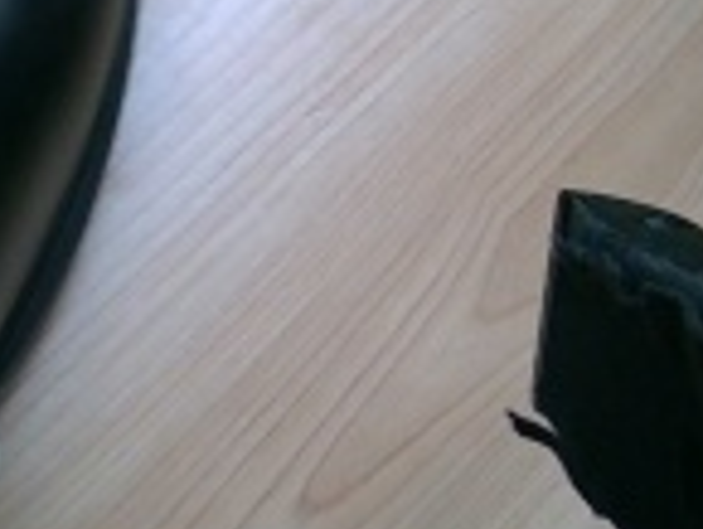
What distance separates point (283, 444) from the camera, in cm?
About 21.8 centimeters
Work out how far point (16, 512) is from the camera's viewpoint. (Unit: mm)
About 197 millimeters
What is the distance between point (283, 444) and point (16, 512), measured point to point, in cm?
About 5.6 centimeters
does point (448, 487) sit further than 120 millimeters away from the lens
Yes
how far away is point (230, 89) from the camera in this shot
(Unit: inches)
About 9.3 inches
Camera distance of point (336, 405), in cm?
About 22.4 centimeters
